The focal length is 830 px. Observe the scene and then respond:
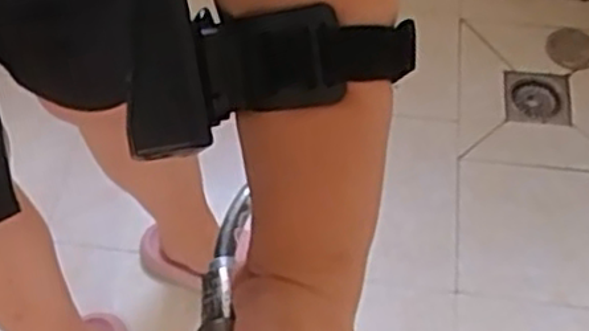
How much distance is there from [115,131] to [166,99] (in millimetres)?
604

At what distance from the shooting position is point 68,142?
1.25 metres

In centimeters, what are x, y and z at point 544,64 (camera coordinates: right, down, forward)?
(42.6, -17.3, 144.3)

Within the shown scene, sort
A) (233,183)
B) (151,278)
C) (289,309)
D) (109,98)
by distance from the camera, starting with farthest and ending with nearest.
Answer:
(151,278) > (233,183) > (109,98) > (289,309)

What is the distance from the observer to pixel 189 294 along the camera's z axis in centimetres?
118.2

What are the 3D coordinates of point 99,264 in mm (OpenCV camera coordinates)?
(-283, 143, 1202)

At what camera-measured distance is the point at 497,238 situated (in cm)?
124.7

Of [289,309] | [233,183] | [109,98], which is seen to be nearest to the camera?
[289,309]

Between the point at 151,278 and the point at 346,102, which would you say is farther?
the point at 151,278

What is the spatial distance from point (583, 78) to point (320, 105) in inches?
47.48

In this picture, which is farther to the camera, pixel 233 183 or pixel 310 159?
pixel 233 183

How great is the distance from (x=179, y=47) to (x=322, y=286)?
0.11 m

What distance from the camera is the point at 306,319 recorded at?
30.0 centimetres

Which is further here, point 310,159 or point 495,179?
point 495,179

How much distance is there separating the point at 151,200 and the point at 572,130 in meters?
0.69

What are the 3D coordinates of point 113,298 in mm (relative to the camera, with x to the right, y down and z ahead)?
(-258, 189, 1181)

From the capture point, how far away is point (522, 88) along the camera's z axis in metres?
1.41

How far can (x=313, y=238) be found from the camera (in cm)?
30.9

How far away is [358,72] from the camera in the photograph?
30.6cm

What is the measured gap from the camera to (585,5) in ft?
4.89

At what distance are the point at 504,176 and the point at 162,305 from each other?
0.56 metres

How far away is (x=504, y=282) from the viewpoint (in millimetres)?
1198

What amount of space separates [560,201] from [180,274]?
0.57 m
